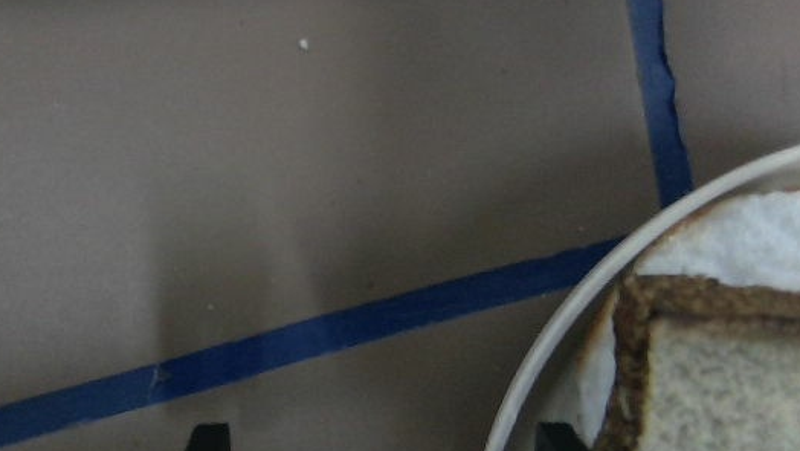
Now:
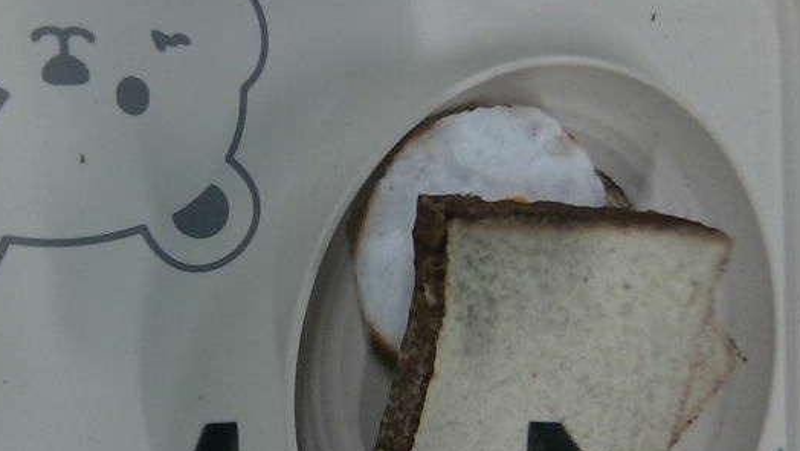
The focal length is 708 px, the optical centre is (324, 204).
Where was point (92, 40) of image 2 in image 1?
out of view
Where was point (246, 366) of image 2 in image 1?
out of view
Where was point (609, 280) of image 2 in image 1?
out of view
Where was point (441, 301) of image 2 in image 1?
moved
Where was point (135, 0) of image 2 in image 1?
out of view
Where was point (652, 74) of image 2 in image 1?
out of view
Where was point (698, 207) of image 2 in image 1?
out of view
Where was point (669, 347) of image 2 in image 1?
out of view
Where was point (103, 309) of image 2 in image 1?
out of view
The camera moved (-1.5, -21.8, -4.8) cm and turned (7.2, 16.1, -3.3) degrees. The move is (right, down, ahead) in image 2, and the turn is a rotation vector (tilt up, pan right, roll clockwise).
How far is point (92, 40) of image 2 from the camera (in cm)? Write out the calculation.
Same point in image 1: out of view, so can't triangulate
Depth by eye ≈ 19.4 cm
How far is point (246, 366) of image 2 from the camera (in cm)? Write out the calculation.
Same point in image 1: out of view, so can't triangulate
Depth by eye ≈ 21.4 cm
